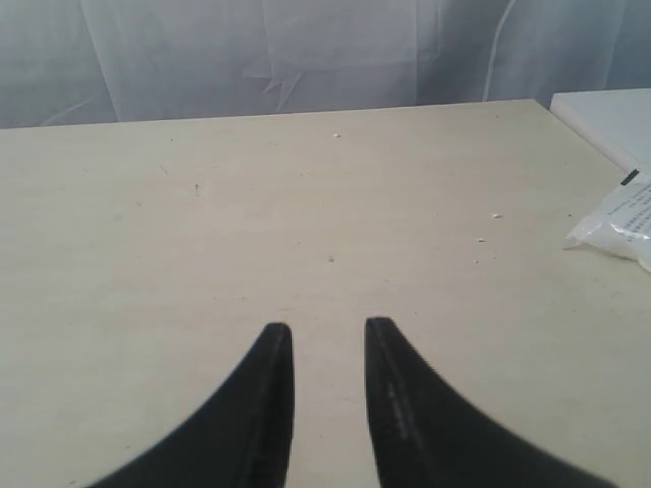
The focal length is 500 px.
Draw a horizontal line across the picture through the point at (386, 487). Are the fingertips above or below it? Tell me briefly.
The fingertips appear above the point at (386, 487) in the picture.
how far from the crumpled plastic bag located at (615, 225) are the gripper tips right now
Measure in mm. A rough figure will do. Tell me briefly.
About 369 millimetres.
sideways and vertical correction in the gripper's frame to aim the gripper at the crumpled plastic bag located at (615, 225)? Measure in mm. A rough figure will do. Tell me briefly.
Move 235 millimetres to the right and 69 millimetres down.
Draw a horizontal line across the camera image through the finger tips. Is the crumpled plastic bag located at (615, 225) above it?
Yes.
